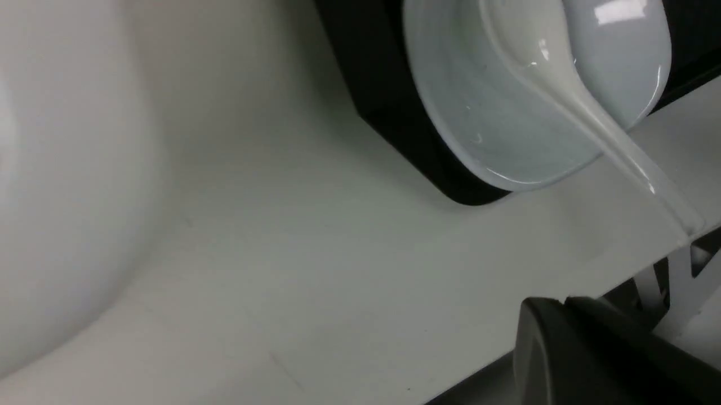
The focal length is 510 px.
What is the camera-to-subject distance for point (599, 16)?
259mm

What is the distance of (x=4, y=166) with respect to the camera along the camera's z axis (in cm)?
19.9

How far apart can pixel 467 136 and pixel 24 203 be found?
18.9cm

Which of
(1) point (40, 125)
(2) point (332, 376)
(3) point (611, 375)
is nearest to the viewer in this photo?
(3) point (611, 375)

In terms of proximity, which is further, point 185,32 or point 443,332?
point 443,332

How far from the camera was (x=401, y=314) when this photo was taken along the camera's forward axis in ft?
0.864

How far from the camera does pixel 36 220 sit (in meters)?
0.205

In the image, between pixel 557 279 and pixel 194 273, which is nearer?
pixel 194 273

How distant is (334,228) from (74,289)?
0.373ft

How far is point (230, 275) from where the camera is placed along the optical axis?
0.762ft

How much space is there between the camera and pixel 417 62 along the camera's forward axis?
8.78 inches

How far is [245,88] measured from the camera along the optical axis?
0.733 feet

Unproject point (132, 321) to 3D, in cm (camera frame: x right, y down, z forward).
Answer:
(-10.0, 4.9, 22.2)

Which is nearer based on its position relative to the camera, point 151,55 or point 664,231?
point 151,55

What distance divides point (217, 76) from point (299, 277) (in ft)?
0.323

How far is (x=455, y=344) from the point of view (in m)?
0.276

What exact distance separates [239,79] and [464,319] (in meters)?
0.168

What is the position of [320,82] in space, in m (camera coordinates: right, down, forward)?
(-0.019, -0.058, 0.233)

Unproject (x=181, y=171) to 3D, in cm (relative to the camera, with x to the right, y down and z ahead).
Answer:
(-7.8, -1.6, 22.0)

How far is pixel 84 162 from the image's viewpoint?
20.7 centimetres

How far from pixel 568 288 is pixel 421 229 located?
0.102 meters

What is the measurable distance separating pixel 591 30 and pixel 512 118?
0.062 m

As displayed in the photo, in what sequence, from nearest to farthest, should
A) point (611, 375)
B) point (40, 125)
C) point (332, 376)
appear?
point (611, 375) → point (40, 125) → point (332, 376)
